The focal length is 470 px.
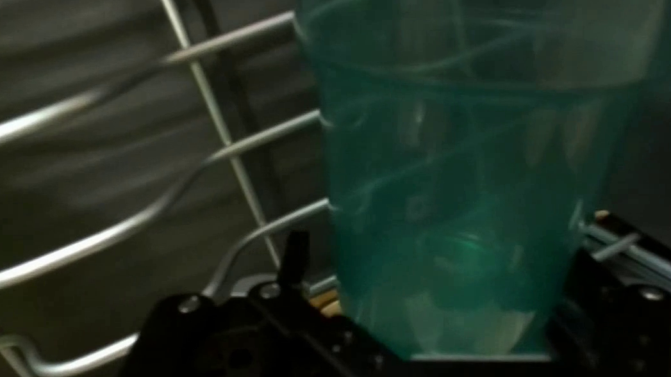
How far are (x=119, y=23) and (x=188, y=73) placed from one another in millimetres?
24

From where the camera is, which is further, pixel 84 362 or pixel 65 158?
pixel 65 158

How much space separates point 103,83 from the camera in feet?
0.472

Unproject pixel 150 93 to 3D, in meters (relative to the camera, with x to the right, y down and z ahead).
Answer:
(-0.060, -0.031, 0.152)

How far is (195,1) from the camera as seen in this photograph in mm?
145

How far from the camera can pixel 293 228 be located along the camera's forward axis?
0.172 m

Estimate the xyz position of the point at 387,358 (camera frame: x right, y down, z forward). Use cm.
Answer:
(1.0, 3.2, 8.6)

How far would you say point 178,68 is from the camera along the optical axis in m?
0.151

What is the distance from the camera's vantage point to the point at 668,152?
0.468 feet

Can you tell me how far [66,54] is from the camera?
0.466 feet

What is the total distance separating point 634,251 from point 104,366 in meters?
0.197

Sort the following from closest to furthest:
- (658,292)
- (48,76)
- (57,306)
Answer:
1. (658,292)
2. (48,76)
3. (57,306)

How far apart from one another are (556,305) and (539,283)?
15 mm

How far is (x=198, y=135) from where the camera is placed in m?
0.161

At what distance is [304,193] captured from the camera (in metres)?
0.176

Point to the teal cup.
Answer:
[459,187]

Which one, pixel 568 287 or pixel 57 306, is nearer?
pixel 568 287

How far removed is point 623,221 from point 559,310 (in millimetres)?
56
